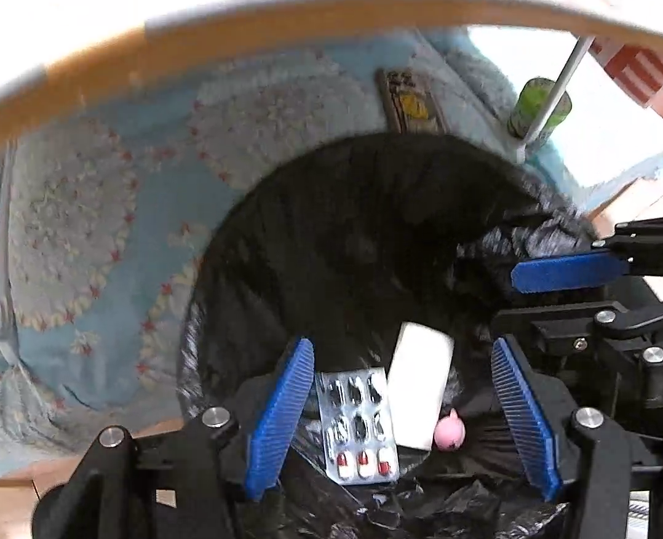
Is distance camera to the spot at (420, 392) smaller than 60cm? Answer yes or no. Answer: yes
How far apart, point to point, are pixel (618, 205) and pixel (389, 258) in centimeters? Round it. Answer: 124cm
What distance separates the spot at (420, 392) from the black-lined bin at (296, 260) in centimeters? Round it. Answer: 15cm
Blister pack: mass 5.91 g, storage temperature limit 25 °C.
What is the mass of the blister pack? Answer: 5.91 g
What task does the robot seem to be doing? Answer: Putting items into or taking them out of a bin
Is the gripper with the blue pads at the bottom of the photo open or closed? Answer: Open
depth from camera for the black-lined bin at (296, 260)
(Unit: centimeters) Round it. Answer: 21cm
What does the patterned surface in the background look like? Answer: Light blue fabric with round floral patterns
